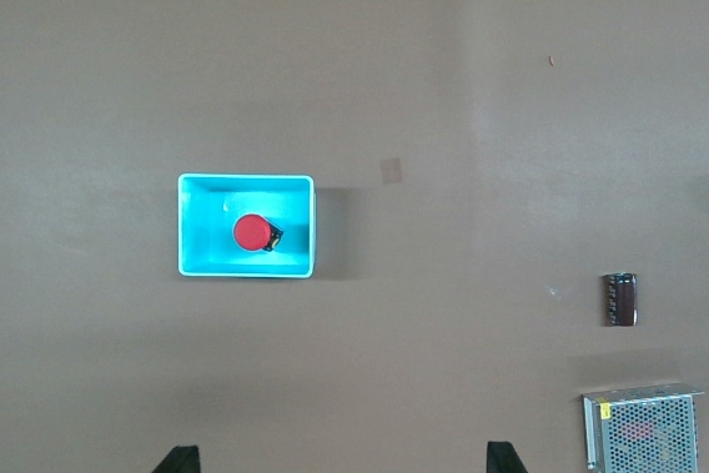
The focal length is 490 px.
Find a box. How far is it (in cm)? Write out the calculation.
Location: (246, 184)
Endpoints: (179, 225), (315, 225)
Apparent size = 315 - 179 = 136 px
Actual size ~ 15.2 cm
Distance from the camera = focal length * actual size / apparent size = 490 * 15.2 / 136 = 54.8 cm
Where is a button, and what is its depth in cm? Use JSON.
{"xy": [251, 230], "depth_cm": 50.5}
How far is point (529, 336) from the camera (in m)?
0.59
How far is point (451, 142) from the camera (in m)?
0.58
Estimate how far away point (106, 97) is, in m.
0.57
